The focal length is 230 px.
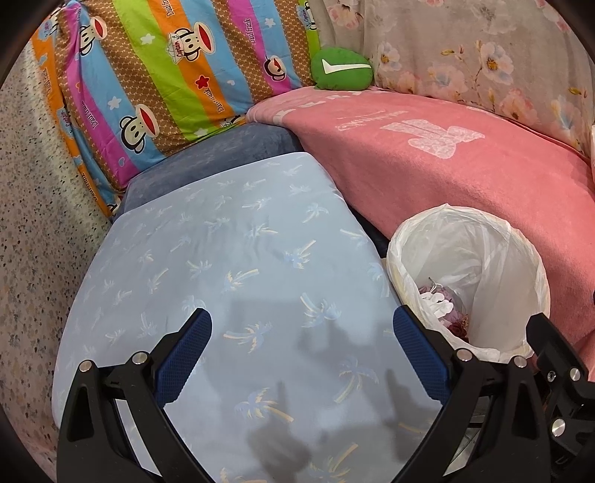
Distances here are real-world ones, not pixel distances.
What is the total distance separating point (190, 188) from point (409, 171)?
53.5 cm

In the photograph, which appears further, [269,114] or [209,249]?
[269,114]

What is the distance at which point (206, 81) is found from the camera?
782 mm

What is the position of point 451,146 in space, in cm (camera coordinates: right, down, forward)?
(32.9, -21.5, 39.7)

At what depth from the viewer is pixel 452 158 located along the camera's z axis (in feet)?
1.188

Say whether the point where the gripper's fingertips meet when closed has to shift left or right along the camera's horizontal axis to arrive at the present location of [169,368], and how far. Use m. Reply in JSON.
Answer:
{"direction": "left", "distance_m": 0.048}

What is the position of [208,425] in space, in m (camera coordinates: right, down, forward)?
(-0.097, 0.187, 0.165)

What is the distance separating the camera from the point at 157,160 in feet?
2.844

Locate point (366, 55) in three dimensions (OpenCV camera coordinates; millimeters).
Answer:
(357, -1056, 922)

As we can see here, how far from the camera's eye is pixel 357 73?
96.6cm

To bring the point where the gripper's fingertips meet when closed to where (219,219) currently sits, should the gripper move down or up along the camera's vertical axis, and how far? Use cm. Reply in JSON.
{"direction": "up", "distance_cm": 8.2}

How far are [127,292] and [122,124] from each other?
825 millimetres

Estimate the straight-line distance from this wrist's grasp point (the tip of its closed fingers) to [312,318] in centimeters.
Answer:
12.1

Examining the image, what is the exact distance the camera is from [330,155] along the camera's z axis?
2.080ft

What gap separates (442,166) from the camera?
0.352 meters

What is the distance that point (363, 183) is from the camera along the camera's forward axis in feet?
1.832

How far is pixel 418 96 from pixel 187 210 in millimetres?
1059

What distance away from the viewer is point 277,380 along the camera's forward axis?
0.197m

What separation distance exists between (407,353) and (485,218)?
1.040ft

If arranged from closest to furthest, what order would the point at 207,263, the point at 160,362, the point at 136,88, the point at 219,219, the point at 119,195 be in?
the point at 160,362 → the point at 207,263 → the point at 219,219 → the point at 136,88 → the point at 119,195

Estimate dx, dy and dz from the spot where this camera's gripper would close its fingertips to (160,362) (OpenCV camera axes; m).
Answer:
(-0.051, 0.008, -0.068)

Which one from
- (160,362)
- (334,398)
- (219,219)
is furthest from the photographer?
(219,219)

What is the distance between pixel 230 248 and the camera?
35.0 centimetres

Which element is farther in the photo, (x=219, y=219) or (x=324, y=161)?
(x=324, y=161)

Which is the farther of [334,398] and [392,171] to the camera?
[392,171]

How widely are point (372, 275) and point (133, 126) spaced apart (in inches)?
42.48

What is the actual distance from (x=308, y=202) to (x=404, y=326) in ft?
1.070
